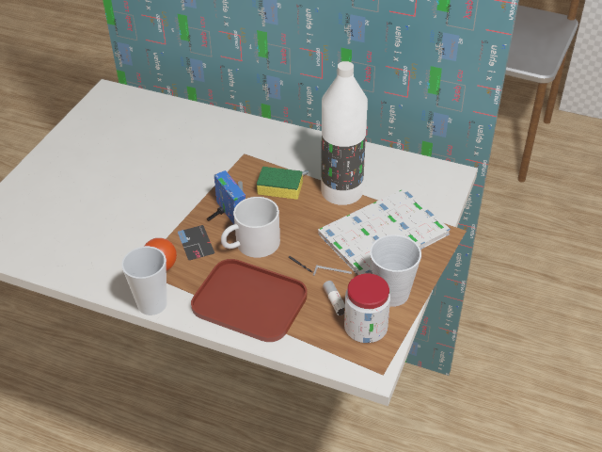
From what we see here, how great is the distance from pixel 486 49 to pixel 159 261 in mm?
789

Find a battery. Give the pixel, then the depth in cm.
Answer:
(334, 298), 155.9 cm

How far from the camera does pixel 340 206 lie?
1.763 m

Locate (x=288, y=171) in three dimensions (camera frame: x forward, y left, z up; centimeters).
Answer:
(179.4, 2.7, 11.4)

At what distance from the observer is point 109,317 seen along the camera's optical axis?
8.763 ft

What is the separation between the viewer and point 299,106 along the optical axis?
2.030 m

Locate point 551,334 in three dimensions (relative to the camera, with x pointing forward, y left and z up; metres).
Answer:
(2.600, -0.766, -0.332)

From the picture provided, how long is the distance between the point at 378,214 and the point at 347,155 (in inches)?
5.54

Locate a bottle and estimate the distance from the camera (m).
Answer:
(343,137), 1.643 m

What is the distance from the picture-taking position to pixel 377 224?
5.589 ft

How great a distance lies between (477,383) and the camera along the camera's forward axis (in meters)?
2.476

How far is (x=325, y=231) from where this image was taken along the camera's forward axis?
1.692m

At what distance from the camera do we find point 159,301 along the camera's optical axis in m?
1.542

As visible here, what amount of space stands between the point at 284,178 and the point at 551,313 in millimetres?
1259

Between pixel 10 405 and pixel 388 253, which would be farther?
pixel 10 405

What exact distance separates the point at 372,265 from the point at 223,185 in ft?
1.209

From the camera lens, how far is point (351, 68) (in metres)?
1.575

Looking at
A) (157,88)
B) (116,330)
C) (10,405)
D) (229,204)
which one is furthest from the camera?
(116,330)

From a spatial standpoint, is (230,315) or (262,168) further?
(262,168)
